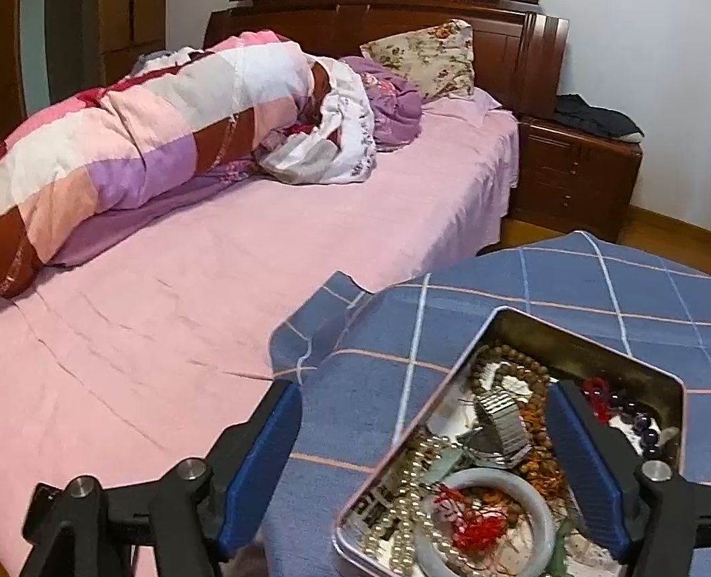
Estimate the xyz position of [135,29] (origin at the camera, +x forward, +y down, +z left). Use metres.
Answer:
(2.148, -1.729, 1.608)

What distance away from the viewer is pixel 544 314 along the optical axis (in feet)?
1.066

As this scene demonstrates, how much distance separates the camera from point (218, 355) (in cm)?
49.1

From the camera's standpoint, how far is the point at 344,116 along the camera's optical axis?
97.1 cm

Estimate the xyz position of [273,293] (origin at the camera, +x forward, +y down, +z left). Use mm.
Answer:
(591, 8, 119)

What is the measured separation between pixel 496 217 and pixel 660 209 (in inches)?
47.18

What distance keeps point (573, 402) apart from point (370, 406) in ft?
0.567

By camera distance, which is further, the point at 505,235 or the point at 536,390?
the point at 505,235

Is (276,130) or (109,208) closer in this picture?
(109,208)

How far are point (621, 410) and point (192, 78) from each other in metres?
0.889

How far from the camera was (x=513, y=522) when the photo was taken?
0.598ft

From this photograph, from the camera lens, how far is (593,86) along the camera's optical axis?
1.537m

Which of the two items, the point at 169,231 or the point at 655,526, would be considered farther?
the point at 169,231

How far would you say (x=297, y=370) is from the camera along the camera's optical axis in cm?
45.0

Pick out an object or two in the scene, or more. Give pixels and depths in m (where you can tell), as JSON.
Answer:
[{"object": "metal watch band", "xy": [501, 416]}, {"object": "pearl strand", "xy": [404, 513]}, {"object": "white bangle", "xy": [488, 533]}, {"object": "rolled quilt", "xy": [115, 164], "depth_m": 0.650}, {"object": "open pink tin", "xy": [652, 372], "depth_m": 0.218}, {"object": "pink sheet", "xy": [149, 319], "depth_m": 0.540}]

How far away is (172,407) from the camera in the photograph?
427 millimetres

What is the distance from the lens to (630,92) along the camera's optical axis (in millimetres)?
1462

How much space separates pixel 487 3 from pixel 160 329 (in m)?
1.810
